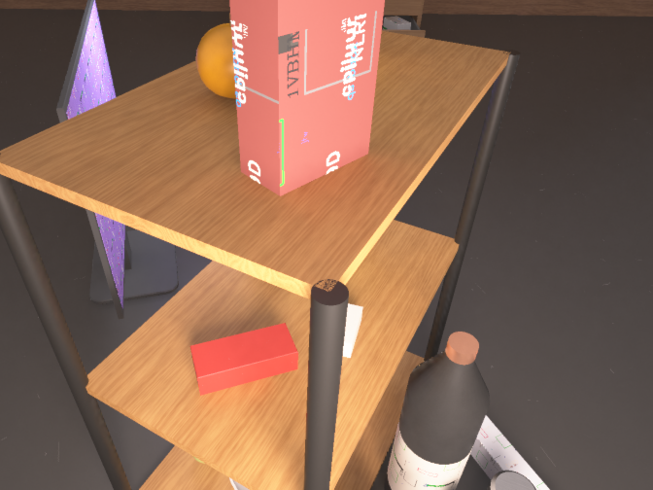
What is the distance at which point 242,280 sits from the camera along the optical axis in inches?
25.30

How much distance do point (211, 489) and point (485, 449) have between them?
383 millimetres

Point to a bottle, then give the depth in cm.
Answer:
(439, 419), 54.2 cm

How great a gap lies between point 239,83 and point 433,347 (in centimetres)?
65.0

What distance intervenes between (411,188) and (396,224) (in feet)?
1.335

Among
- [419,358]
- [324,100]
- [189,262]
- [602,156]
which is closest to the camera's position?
[324,100]

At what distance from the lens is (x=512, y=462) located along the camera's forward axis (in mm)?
717

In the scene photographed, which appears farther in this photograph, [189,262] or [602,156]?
[602,156]

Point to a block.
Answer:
(244, 358)

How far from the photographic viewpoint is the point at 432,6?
267.5 centimetres

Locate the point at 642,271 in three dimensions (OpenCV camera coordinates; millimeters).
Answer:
(664, 56, 1120)

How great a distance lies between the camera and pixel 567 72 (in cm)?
206.4

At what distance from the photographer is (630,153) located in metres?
1.545

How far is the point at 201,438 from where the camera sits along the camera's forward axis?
1.545 feet

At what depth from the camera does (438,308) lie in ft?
2.639

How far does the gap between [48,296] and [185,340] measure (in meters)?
0.169

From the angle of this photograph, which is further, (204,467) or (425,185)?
(425,185)

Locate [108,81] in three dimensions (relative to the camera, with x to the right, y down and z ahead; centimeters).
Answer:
(-44.0, -33.0, 101.2)

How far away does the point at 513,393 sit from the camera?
85.8 cm
